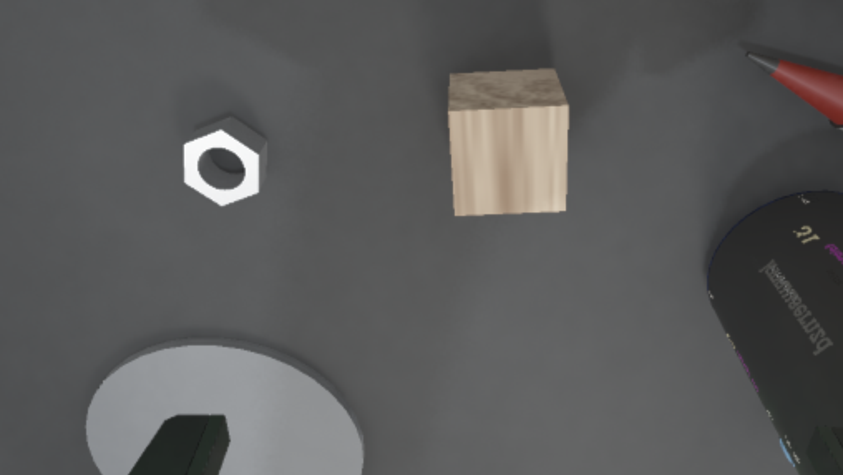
**Question:** vertical offset, wrist-cam image, gripper line to the block near x=508, y=142
**Answer:** 0.003 m up.

**Question:** How far must the fingertips go to be at the nut near x=218, y=178?
**Answer:** Around 0.131 m.

**Question:** How far to go forward till I'm level with the block near x=508, y=142?
**Answer:** Around 0.084 m.

**Question:** Please estimate how far the coaster near x=269, y=424 lies ahead of the gripper tips along its pointing axis.
**Answer:** Around 0.105 m.

**Question:** how far left-right is the coaster near x=269, y=424 relative to the hand
**Answer:** 0.072 m left.

